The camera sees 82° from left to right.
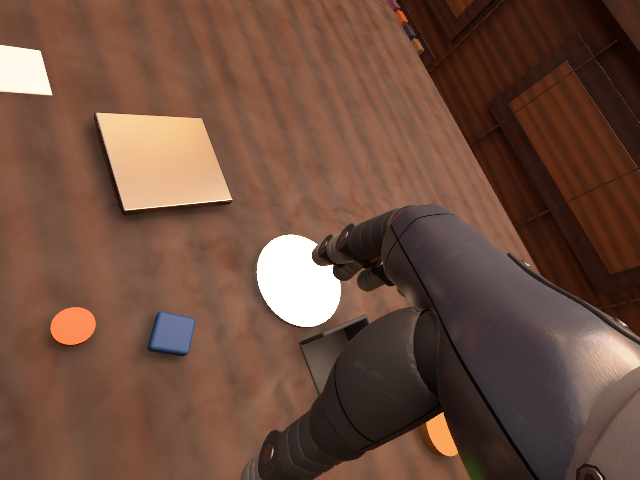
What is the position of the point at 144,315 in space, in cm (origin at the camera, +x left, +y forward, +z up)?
(13.8, 29.2, -6.0)

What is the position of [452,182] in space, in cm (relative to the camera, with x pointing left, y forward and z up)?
(-23.7, 66.3, 10.3)

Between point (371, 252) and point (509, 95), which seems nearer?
point (371, 252)

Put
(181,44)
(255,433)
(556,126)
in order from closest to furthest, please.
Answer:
(255,433) < (181,44) < (556,126)

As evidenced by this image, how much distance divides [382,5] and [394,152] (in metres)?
0.446

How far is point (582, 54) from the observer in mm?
1345

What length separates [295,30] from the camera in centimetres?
58.5

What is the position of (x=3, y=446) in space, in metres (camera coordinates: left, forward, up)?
(0.188, 0.219, -0.122)

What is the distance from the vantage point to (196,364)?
298 millimetres

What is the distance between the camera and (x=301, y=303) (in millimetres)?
370

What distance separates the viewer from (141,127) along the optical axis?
34.3 cm

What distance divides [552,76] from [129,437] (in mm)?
1728

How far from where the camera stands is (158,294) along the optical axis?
0.304 metres

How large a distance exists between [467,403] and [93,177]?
338 millimetres

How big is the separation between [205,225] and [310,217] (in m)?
0.128

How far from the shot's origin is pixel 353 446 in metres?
0.109

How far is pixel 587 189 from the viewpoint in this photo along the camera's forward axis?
1.392m

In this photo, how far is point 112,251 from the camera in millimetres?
298

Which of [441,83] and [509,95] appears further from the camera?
[441,83]

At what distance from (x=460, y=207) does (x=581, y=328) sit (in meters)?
0.606

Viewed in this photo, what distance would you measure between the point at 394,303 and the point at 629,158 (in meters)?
1.342

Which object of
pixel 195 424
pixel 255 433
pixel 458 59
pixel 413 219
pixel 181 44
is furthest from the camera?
pixel 458 59

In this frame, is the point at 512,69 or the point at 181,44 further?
the point at 512,69
